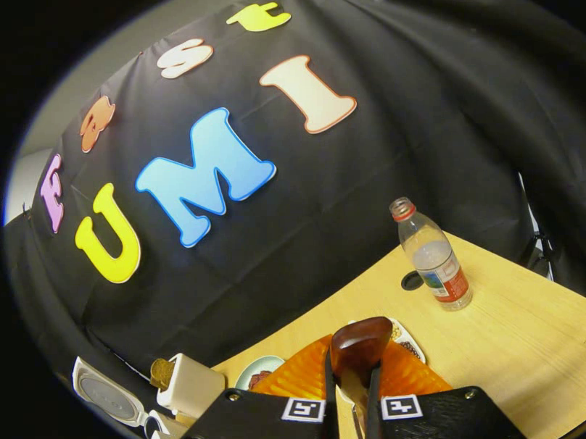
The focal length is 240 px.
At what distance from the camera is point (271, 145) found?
0.60 meters

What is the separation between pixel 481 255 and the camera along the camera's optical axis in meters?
0.30

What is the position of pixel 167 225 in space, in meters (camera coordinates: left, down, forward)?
(0.380, 0.012, 0.626)

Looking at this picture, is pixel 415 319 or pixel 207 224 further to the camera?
pixel 207 224

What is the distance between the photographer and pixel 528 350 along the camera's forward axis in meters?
0.12

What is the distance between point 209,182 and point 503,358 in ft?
2.40

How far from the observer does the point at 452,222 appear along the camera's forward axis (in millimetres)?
559

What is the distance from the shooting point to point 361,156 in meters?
0.58

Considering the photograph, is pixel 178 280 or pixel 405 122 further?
pixel 178 280

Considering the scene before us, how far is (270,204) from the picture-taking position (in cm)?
61.7

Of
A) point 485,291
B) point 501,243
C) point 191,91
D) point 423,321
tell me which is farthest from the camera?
point 191,91

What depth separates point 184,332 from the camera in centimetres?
67.9

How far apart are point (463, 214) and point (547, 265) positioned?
390 mm

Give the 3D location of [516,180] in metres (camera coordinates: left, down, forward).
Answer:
(-0.605, -0.149, 0.420)

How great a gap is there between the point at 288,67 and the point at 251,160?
34.7 cm

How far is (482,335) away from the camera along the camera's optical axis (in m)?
0.19

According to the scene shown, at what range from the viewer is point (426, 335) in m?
0.26

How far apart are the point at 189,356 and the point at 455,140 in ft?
4.00

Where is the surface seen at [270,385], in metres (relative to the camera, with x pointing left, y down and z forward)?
(0.015, 0.077, 0.074)

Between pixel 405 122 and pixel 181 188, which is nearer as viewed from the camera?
pixel 405 122

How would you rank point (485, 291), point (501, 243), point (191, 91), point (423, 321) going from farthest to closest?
1. point (191, 91)
2. point (501, 243)
3. point (423, 321)
4. point (485, 291)

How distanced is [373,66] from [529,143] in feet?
1.61

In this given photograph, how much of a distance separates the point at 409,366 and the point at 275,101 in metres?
0.69
